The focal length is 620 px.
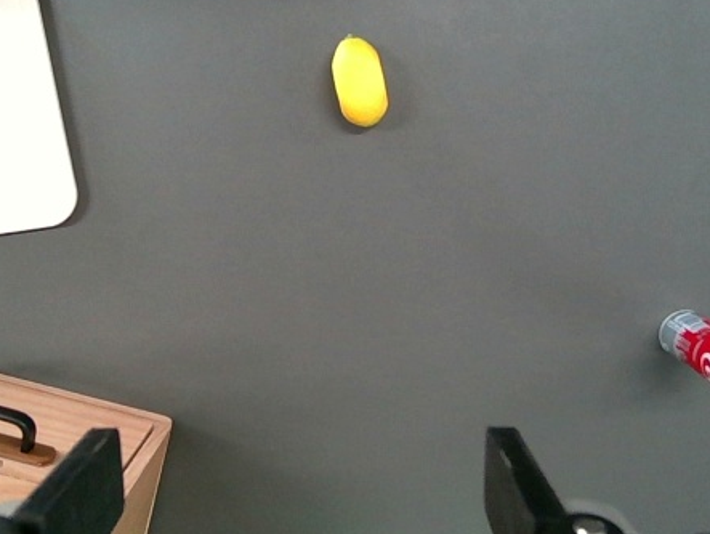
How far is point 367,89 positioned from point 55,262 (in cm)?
37.1

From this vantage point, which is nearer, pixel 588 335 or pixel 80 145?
pixel 80 145

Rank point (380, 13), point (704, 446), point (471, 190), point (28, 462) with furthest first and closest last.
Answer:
point (704, 446)
point (471, 190)
point (380, 13)
point (28, 462)

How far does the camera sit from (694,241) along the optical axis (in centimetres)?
64.6

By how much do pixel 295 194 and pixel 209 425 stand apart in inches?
10.62

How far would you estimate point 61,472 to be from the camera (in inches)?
4.78

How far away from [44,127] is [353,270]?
347 mm

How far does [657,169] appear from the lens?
629 mm

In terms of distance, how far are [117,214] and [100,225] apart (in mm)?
22

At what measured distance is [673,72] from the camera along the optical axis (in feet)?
2.000

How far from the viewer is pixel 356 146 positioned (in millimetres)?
619

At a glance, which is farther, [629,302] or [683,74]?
[629,302]

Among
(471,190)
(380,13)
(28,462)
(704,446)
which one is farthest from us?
(704,446)

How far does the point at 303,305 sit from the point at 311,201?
0.361 feet

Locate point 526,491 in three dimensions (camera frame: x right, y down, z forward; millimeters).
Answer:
(30, 39, 110)

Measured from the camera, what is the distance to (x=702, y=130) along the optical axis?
0.622 meters

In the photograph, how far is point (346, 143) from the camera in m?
0.618

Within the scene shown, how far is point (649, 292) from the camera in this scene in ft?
2.155

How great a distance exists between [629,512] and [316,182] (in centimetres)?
50.4

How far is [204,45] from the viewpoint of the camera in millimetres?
595

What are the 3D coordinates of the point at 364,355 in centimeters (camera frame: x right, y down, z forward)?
(1.0, 9.3, 66.5)

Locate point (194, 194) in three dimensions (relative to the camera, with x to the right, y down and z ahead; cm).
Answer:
(-16.5, -7.4, 62.5)
